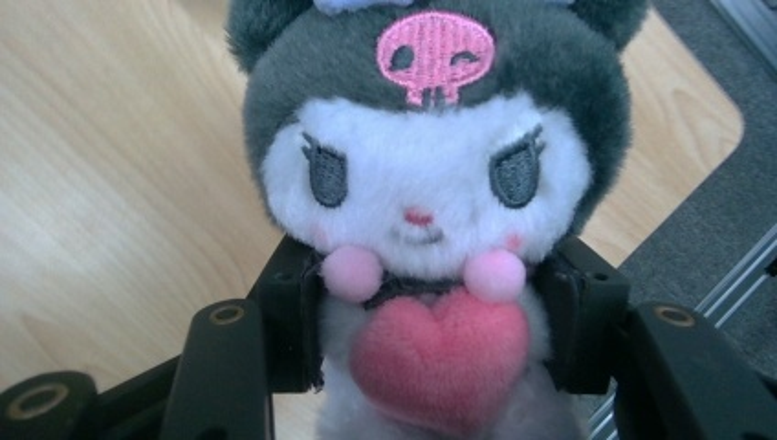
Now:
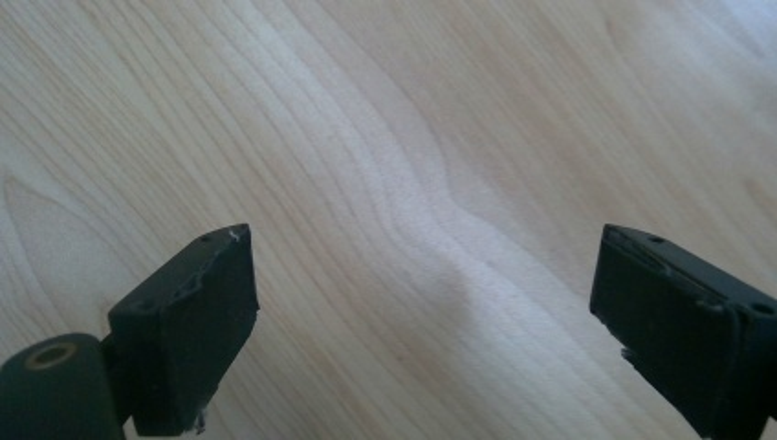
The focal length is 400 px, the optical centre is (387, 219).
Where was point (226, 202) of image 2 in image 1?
[132, 313]
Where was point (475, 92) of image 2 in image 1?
[257, 234]
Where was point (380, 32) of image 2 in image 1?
[198, 205]
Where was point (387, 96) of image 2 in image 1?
[207, 244]
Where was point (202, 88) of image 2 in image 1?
[106, 254]
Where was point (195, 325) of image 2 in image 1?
on the gripper
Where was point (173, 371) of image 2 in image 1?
on the gripper
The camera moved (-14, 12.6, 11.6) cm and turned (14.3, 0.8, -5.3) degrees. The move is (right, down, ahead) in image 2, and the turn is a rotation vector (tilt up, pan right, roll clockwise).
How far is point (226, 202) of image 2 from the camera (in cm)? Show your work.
Same point in image 1: (132, 313)
Lens distortion: small
With the camera's turn undone = (132, 313) rotated by (-14.3, -0.8, 5.3) degrees = (87, 401)
Shift in y = 401 - 202 = 199 px
Pixels from centre = 401 - 219 = 182 px
Depth = (focal length * move down - pixels from centre * move ahead) / shift = (400 * 12.6 - 182 * 11.6) / 199 = (5040 - 2111.2) / 199 = 2928.8 / 199 = 14.7 cm
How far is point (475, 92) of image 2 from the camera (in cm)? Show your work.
Same point in image 1: (257, 234)
Lens distortion: small
With the camera's turn undone = (257, 234) rotated by (-14.3, -0.8, 5.3) degrees = (240, 324)
Shift in x = 240 - 475 = -235 px
Pixels from centre = 240 - 387 = -147 px
Depth = (focal length * move right - pixels from centre * move ahead) / shift = (400 * (-14) - (-147) * 11.6) / (-235) = (-5600 - (-1705.2)) / (-235) = -3894.8 / (-235) = 16.6 cm
